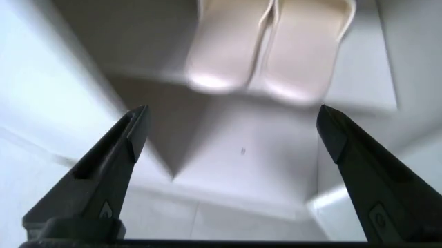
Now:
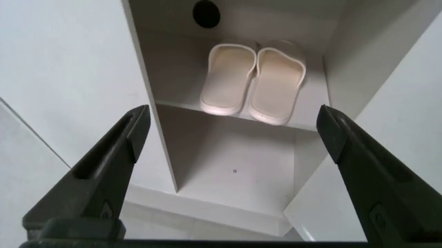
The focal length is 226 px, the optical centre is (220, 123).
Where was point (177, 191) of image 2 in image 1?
[172, 179]
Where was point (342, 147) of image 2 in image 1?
on the gripper
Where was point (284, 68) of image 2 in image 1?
[317, 8]
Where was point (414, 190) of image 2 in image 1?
on the gripper
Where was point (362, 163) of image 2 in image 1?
on the gripper
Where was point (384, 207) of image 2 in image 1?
on the gripper
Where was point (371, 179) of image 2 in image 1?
on the gripper
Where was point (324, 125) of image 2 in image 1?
on the gripper
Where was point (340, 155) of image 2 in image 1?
on the gripper
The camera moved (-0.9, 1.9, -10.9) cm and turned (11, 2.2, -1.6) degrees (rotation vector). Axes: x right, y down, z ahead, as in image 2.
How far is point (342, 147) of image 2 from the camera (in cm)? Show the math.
Match in image 1: it moves with the camera, so can't triangulate
Depth ≈ 10.1 cm
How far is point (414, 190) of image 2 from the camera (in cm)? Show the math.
Match in image 1: it moves with the camera, so can't triangulate
Depth ≈ 7.1 cm
